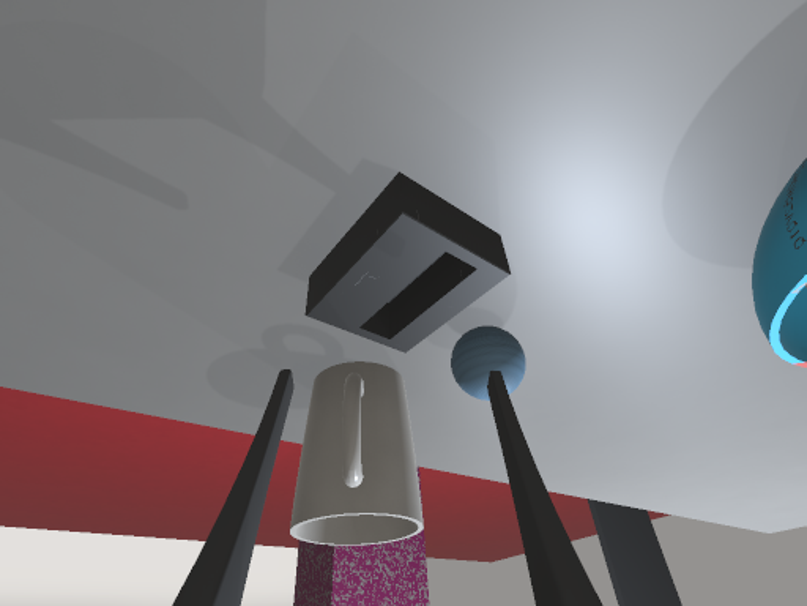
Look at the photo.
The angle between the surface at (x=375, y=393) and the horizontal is 85 deg.
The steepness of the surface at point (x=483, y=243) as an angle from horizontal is 90 deg.
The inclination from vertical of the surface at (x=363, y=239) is 1 deg.
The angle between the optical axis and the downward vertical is 51 deg.
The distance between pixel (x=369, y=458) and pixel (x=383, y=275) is 11 centimeters.
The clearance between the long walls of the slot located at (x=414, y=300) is 2 centimeters.
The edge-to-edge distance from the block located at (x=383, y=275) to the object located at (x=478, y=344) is 3 centimeters.
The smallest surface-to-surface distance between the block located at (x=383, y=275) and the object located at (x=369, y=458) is 3 centimeters.
